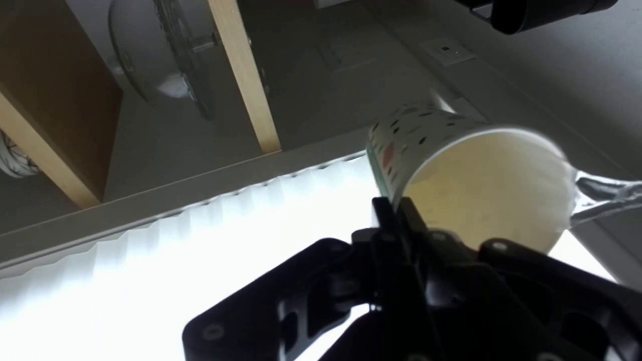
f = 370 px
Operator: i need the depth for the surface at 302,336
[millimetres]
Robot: That's 106 mm.
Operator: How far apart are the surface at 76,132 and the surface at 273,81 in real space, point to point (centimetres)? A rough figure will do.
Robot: About 46 cm apart.
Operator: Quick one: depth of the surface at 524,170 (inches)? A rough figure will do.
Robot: It's roughly 7 in from the lens.
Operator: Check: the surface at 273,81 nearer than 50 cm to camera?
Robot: No
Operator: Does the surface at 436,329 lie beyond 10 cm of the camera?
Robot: No
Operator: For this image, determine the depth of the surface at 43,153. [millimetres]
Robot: Around 575 mm.
